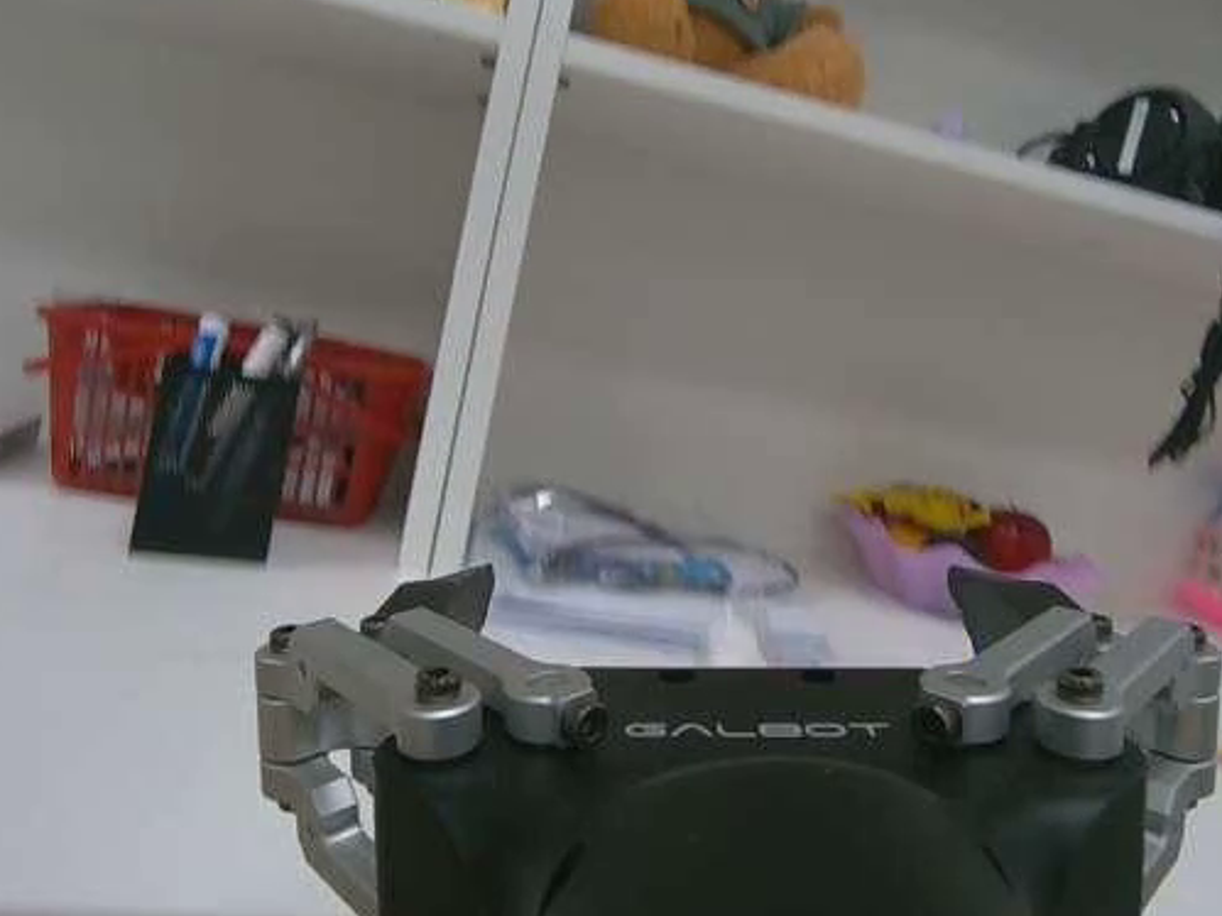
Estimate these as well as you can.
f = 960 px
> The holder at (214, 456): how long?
4.1 inches.
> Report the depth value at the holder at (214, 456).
20.9 inches.
